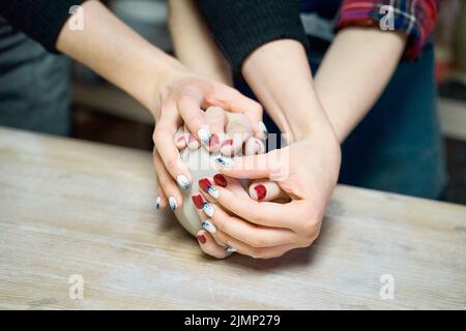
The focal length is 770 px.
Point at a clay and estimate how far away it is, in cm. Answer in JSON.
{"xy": [198, 172], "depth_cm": 72.7}
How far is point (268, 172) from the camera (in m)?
0.703
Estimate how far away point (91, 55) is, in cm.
85.3
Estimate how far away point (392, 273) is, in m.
0.733
